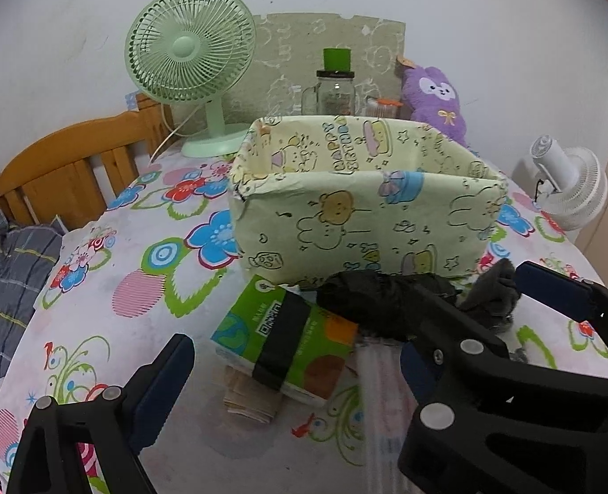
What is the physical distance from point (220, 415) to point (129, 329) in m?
0.108

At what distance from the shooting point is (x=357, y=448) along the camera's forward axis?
121 mm

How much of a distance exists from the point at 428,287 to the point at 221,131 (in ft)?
1.592

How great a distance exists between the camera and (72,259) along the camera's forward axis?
0.250m

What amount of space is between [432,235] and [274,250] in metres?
0.112

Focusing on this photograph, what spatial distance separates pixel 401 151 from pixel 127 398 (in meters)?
0.321

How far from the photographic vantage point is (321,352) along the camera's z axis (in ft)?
0.472

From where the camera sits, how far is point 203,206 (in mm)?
323

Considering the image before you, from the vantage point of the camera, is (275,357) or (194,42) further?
(194,42)

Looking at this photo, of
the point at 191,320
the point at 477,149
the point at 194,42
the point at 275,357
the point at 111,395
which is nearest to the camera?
the point at 111,395

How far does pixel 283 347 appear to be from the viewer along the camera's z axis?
0.141 m

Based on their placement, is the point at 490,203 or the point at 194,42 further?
the point at 194,42

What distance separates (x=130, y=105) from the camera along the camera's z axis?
0.522 m

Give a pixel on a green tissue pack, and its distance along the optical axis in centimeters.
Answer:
[284,342], 14.3 centimeters

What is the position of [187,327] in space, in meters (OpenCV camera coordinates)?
(-0.089, 0.060, 0.188)

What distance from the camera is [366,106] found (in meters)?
0.548

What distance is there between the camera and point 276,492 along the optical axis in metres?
0.101

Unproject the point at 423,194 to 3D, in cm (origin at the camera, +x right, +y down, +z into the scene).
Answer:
(7.5, -3.4, 15.7)
